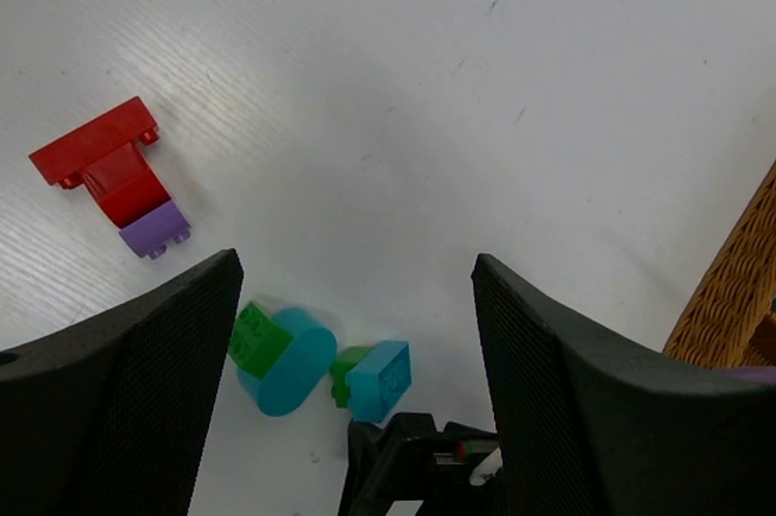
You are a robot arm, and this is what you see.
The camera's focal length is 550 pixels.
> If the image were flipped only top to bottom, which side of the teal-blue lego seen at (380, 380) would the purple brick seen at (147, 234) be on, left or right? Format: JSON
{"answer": "left"}
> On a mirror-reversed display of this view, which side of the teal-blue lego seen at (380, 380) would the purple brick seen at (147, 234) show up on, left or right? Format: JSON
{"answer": "right"}
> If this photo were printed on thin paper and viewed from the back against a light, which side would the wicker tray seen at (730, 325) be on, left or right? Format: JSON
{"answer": "left"}
